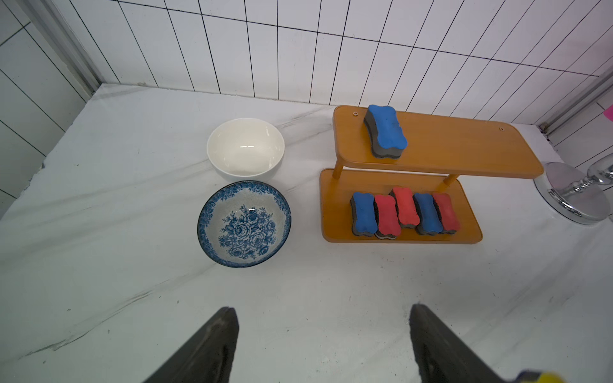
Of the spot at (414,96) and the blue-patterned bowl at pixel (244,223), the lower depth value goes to the blue-patterned bowl at pixel (244,223).
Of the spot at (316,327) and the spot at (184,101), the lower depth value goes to the spot at (316,327).
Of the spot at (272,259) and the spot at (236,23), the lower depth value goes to the spot at (272,259).
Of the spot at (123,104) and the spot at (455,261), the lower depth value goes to the spot at (455,261).
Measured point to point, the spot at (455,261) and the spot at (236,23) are 56.5 cm apart.
